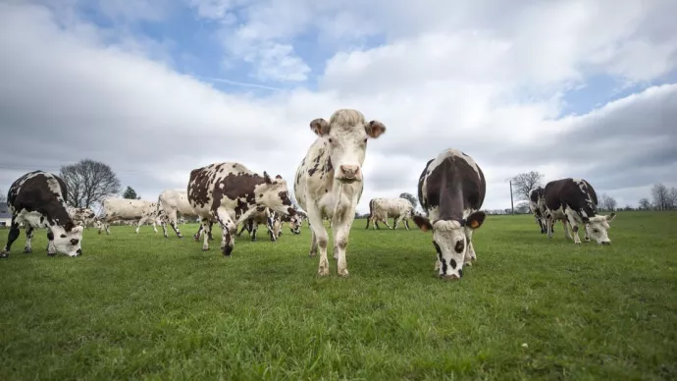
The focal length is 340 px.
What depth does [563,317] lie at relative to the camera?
354 cm

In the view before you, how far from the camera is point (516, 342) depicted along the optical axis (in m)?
2.94

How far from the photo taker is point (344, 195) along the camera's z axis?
654cm

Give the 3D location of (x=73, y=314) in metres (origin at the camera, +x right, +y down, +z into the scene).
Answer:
(-3.24, 1.51, 4.12)

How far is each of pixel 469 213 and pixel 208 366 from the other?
6207 mm

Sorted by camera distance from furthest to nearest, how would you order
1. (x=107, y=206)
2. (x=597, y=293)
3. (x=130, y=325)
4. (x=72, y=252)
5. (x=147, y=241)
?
1. (x=107, y=206)
2. (x=147, y=241)
3. (x=72, y=252)
4. (x=597, y=293)
5. (x=130, y=325)

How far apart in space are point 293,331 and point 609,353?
2.64 metres

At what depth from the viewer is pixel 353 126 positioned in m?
5.99

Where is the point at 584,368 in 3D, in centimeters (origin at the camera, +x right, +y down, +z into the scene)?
(175, 127, 240)

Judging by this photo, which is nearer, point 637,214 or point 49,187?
point 49,187

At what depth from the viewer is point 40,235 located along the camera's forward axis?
22.7 m

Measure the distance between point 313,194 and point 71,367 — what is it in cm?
461

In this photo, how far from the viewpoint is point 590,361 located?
2.56 metres

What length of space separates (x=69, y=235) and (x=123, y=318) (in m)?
8.98

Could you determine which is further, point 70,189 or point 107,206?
point 70,189

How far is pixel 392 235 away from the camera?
1950 cm

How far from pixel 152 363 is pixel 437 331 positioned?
251cm

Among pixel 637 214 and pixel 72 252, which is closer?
pixel 72 252

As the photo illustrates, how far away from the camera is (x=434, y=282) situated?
5.65m

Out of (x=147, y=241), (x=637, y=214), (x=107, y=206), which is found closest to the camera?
(x=147, y=241)

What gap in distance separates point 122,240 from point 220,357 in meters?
17.4

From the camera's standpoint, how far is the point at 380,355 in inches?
107

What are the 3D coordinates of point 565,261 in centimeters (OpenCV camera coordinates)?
(530, 166, 789)
